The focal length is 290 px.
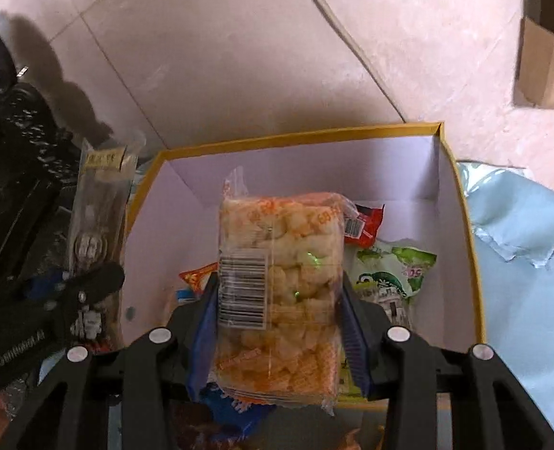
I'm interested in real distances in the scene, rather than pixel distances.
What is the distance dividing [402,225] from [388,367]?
267 mm

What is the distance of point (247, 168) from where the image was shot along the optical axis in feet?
1.079

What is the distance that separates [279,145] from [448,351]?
0.251m

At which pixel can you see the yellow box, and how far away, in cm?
(468, 257), 16.9 cm

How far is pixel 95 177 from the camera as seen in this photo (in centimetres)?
16.4

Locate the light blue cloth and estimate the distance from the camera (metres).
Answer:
(518, 237), 0.243 metres

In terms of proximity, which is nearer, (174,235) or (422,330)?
(422,330)

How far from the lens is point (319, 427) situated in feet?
0.737

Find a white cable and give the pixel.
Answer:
(320,0)

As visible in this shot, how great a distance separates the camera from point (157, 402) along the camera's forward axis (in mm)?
53

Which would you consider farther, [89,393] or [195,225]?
[195,225]

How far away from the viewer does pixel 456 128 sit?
28.5 centimetres

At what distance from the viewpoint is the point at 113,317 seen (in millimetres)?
161

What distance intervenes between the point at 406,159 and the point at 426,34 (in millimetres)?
127

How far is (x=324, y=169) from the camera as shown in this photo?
11.97 inches

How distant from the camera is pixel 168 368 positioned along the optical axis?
6.8 centimetres

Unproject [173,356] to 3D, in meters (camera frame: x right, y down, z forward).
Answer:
(-0.029, 0.037, 0.073)

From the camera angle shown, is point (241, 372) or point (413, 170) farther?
point (413, 170)

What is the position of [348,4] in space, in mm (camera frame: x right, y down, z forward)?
(63, -194, 201)

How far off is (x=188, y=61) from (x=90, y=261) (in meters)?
0.243
